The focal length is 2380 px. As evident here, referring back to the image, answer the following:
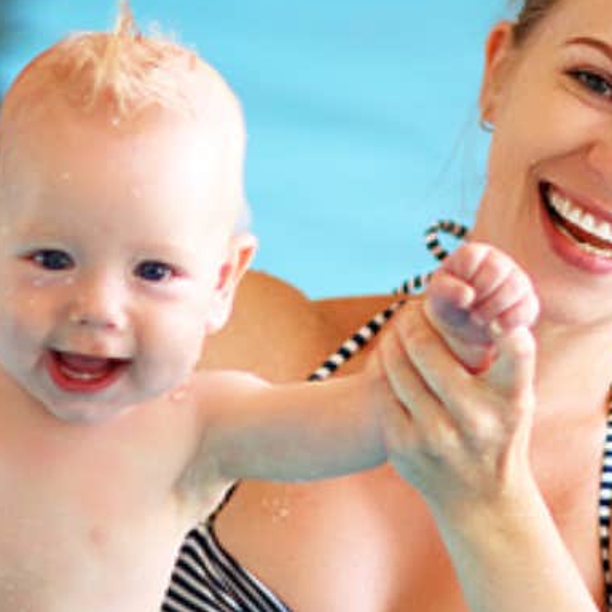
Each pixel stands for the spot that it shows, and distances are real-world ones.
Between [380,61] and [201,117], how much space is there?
16.5 ft

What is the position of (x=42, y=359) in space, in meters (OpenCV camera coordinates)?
(-0.25, 0.05, 2.27)

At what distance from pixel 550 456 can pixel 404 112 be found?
390cm

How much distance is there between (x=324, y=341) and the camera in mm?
3012

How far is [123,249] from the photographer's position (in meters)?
2.21

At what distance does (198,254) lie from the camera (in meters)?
2.24

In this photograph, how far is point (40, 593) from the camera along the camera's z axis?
239 centimetres

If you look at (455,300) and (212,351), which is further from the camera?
(212,351)

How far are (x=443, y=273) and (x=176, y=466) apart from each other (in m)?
0.38

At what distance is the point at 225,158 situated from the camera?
2264mm

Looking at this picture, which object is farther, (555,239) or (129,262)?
(555,239)

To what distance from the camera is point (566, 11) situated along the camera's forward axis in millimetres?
2854

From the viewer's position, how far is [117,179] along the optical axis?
2.20m

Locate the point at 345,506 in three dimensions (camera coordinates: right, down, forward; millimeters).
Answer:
(47, 242, 2865)

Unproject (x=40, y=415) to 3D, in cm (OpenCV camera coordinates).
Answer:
(-27, 11, 239)

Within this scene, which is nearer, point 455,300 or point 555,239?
point 455,300

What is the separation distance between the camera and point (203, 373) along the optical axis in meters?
2.43

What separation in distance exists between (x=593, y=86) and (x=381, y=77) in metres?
4.34

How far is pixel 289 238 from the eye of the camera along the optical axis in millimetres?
5837

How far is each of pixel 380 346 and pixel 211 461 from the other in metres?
0.23

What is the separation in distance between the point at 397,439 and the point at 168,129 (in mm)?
367
